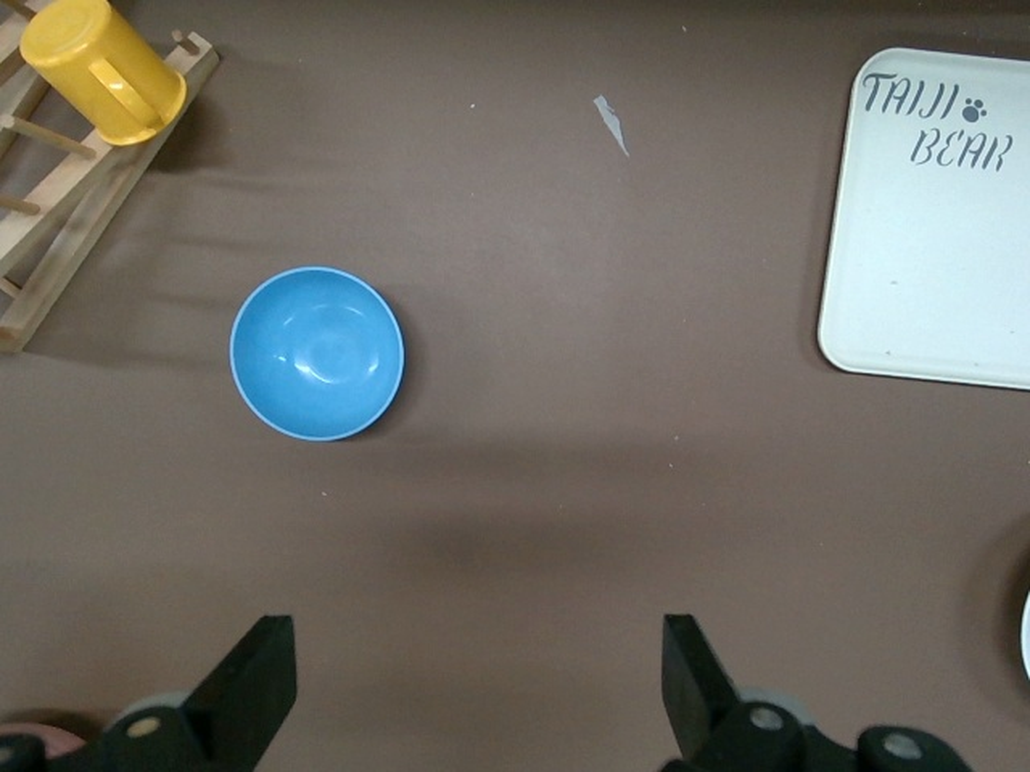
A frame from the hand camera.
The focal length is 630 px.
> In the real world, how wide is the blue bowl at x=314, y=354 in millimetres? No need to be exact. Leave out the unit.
134
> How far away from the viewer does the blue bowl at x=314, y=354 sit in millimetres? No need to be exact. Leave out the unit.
518
